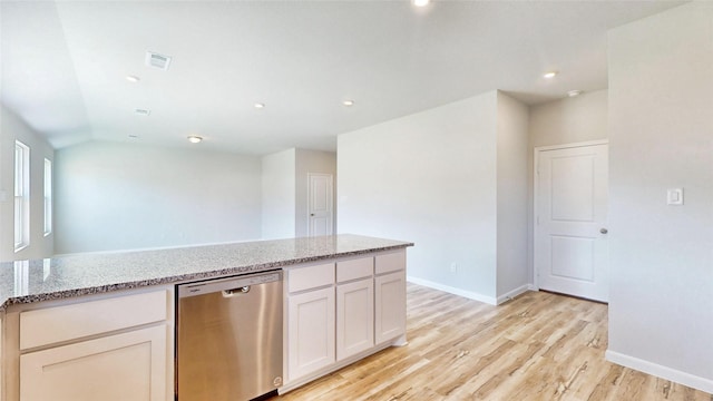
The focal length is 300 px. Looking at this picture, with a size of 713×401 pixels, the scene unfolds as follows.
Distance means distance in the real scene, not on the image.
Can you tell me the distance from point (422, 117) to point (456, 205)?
1.38m

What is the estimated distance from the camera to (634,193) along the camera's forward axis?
225 centimetres

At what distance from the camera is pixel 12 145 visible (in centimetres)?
379

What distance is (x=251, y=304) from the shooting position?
1786 mm

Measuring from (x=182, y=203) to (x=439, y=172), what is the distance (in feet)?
21.5

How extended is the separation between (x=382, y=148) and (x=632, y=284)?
357 cm

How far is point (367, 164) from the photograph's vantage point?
540cm

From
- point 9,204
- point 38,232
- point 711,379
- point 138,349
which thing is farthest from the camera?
point 38,232

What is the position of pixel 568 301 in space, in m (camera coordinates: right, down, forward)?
(2.60, 1.23, 3.72)

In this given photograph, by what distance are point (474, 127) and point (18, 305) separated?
4074mm

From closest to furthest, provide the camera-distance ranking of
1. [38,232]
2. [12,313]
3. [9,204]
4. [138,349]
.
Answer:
[12,313], [138,349], [9,204], [38,232]

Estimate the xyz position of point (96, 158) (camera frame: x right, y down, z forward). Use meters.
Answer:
(-5.72, -0.92, 6.68)

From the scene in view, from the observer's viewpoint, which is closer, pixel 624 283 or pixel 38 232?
pixel 624 283

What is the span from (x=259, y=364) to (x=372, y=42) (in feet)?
8.15

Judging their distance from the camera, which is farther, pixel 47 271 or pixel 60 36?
pixel 60 36

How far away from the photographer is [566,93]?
144 inches

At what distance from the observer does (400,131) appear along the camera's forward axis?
15.6 ft

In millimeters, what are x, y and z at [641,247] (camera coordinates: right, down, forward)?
(2076, 345, 2217)

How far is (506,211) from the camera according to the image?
3.79m

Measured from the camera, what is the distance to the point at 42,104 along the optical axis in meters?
3.64

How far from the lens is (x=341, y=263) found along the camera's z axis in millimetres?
2164

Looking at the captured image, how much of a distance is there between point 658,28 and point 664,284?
1.81 metres
